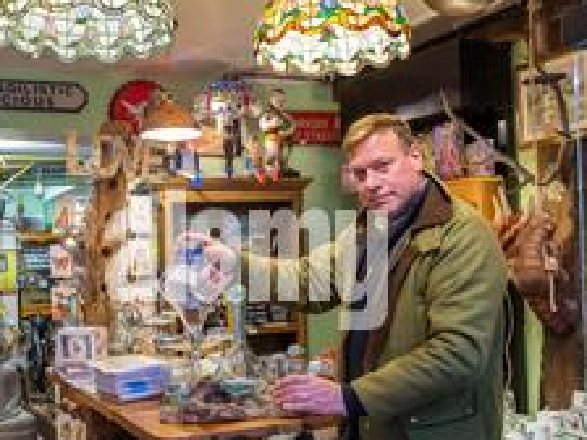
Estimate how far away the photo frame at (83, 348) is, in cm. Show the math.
Opposite edges: (54, 345), (107, 345)
Actual size: about 17.7 cm
Size in the image = 107 - 54 = 53 px
Focal length: about 800 px
Depth = focal length * actual size / size in the image = 800 * 17.7 / 53 = 267.2 cm
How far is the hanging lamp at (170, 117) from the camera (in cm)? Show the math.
Opposite edges: (138, 131), (202, 131)
Actual size: about 29.8 cm
Size in the image = 202 - 138 = 64 px
Depth = focal length * actual size / size in the image = 800 * 29.8 / 64 = 372.5 cm
